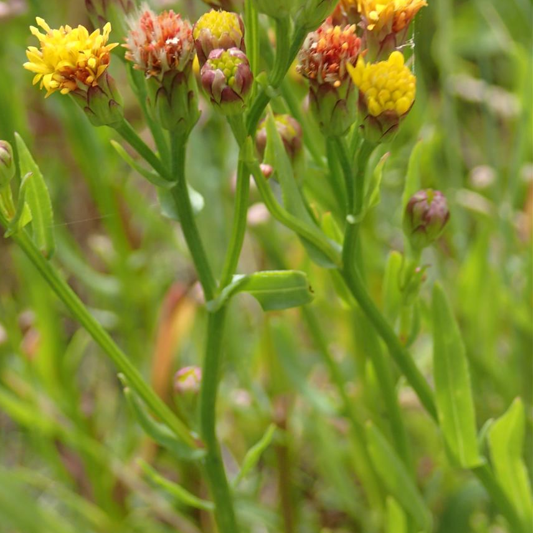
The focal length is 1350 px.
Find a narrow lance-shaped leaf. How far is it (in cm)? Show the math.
Location: (452, 384)
Edges: (437, 284), (466, 467)
Size in pixels = √((466 - 437)² + (467 - 284)²) = 185 px
Actual size ≈ 2.0 cm
Distance = focal length × actual size / size in pixels = 1350 × 2.0 / 185 = 14.6 cm
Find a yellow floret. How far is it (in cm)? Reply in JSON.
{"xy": [68, 57], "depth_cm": 13.4}
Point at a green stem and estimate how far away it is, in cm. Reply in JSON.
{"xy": [62, 286], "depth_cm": 14.0}
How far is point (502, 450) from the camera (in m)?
0.147
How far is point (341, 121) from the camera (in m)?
0.133
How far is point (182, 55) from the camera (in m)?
0.133
